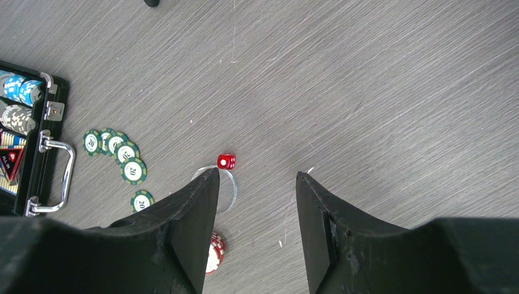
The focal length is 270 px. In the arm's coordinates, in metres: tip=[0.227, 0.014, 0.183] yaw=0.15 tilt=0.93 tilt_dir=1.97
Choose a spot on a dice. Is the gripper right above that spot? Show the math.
Dice: pixel (226, 162)
Going straight down, the gripper lands at: (303, 163)
Gap right in the image ≈ -0.091 m
Gap up in the image ≈ -0.001 m
Image right, in the arm's axes = (cos(yaw), sin(yaw)) = (cos(0.15), sin(0.15)) = (0.989, 0.149)
Image up, in the arm's axes = (-sin(yaw), cos(yaw)) = (-0.149, 0.989)
Move = gap right × image right + gap up × image up = -0.091 × (0.989, 0.149) + (-0.001) × (-0.149, 0.989) = (-0.090, -0.015) m
Goal = tip + move = (0.227, 0.014) + (-0.090, -0.015) = (0.137, -0.001) m
Length of the move = √((-0.090)² + (-0.015)²) = 0.091 m
Lined up (within 0.02 m)? 0.091 ≥ 0.02, so no
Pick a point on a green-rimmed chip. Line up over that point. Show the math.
Green-rimmed chip: pixel (134, 171)
Going straight down, the gripper lands at: (303, 163)
Gap right in the image ≈ -0.237 m
Gap up in the image ≈ -0.017 m
Image right, in the arm's axes = (cos(yaw), sin(yaw)) = (cos(0.15), sin(0.15)) = (0.989, 0.149)
Image up, in the arm's axes = (-sin(yaw), cos(yaw)) = (-0.149, 0.989)
Move = gap right × image right + gap up × image up = -0.237 × (0.989, 0.149) + (-0.017) × (-0.149, 0.989) = (-0.232, -0.052) m
Goal = tip + move = (0.227, 0.014) + (-0.232, -0.052) = (-0.005, -0.038) m
Length of the move = √((-0.232)² + (-0.052)²) = 0.238 m
Lined up before moving (within 0.02 m)? 0.238 ≥ 0.02, so no
